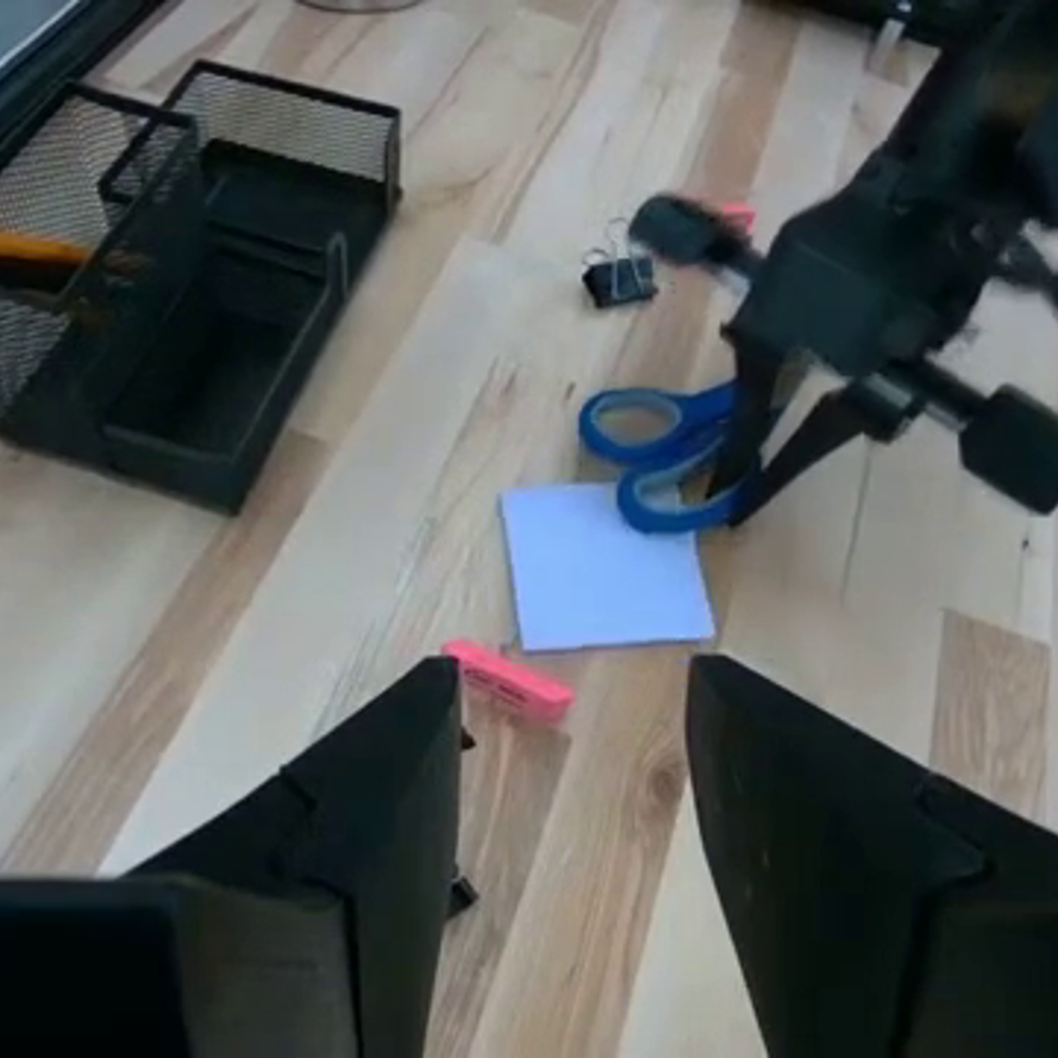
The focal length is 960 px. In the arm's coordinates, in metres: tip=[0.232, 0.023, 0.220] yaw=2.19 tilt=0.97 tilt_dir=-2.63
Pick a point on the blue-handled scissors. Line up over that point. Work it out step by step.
Blue-handled scissors: at (659, 459)
Going straight down, the gripper lands at: (412, 1018)
Offset right in the image ≈ 0.092 m
Offset up in the image ≈ 0.213 m
Image right, in the arm's axes = (cos(yaw), sin(yaw)) = (cos(2.19), sin(2.19)) = (-0.580, 0.814)
Image up, in the arm's axes = (-sin(yaw), cos(yaw)) = (-0.814, -0.580)
Move = offset right * image right + offset up * image up = 0.092 * (-0.580, 0.814) + 0.213 * (-0.814, -0.580) = (-0.227, -0.049) m
New position = tip + move = (0.232, 0.023) + (-0.227, -0.049) = (0.005, -0.026) m
Distance to move = sqrt((-0.227)^2 + (-0.049)^2) = 0.232 m
Lined up before the move (within 0.02 m)? 0.232 >= 0.02, so no
